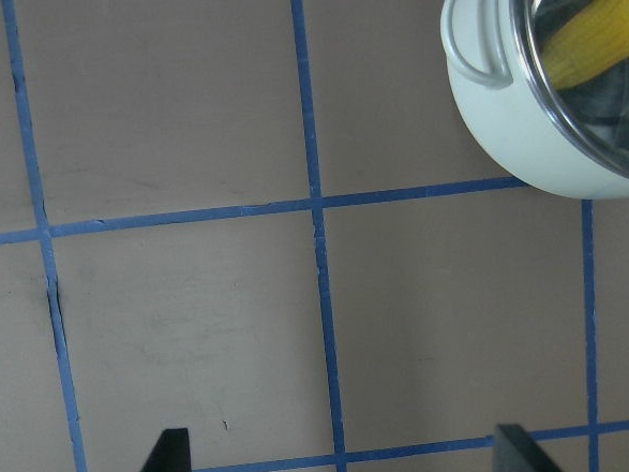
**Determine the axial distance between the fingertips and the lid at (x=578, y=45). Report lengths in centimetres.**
20.3 cm.

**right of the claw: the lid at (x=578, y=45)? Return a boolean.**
True

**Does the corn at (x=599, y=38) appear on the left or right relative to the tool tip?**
Right.

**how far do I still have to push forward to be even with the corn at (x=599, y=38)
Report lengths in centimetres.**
20.2 cm.

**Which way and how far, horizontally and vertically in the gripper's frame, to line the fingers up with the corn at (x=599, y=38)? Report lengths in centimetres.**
19.7 cm right / 19.1 cm up.

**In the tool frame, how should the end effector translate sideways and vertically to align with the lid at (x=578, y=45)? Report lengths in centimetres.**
18.2 cm right / 18.6 cm up.

